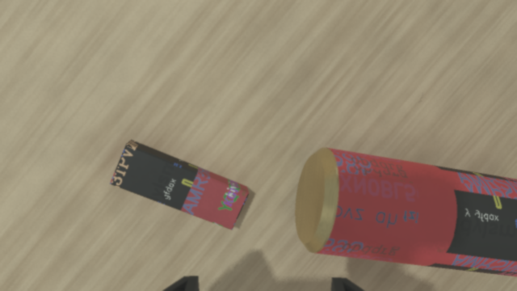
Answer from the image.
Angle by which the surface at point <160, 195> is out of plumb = 90°
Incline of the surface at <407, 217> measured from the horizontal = 11°
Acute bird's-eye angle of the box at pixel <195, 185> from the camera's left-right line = 25°
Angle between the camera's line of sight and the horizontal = 77°
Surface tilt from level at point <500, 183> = 68°
